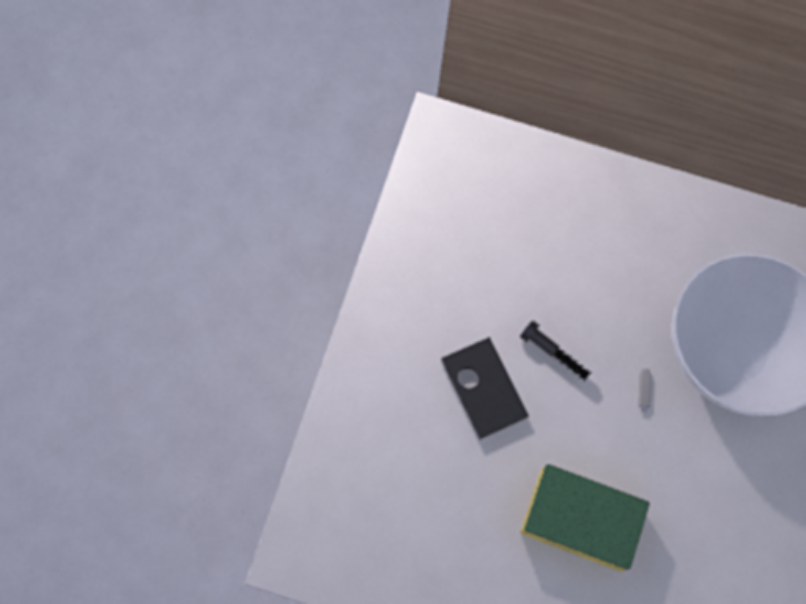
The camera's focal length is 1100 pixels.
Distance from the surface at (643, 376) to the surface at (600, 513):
0.163 m
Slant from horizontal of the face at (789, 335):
43 deg
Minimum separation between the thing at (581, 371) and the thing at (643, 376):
0.053 m
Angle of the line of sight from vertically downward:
18 deg
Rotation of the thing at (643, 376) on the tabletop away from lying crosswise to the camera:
84 deg
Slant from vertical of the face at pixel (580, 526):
90 deg
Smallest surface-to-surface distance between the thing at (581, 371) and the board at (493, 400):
0.029 m
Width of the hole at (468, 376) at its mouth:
0.023 m
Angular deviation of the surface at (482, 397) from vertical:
90 deg
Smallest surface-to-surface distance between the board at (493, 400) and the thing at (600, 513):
0.055 m
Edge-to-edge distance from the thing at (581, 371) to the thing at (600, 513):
0.100 m
